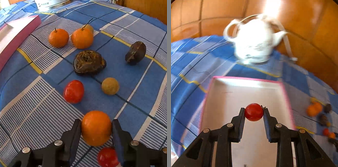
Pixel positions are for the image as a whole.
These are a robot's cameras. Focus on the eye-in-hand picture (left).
Prompt: Do you know how wide the tan ball at [110, 85] is (inches)? Answer in a sentence.
Response: Width-wise, the tan ball at [110, 85] comes in at 1.0 inches.

Prompt: how far is it the large orange at [96, 127] to the tan ball at [110, 85]
(in inches) Answer in a sentence.
Response: distance from the large orange at [96, 127] to the tan ball at [110, 85] is roughly 2.3 inches

Prompt: From the camera, how far is the tan ball at [110, 85] (inches)? Answer in a sentence.
Response: The z-distance from the camera to the tan ball at [110, 85] is 5.5 inches.

Prompt: Farther one, the blue checked cloth at [160, 93] or the large orange at [96, 127]? Answer in a sentence.
Response: Between the large orange at [96, 127] and the blue checked cloth at [160, 93], the one that lies farther from the camera is the blue checked cloth.

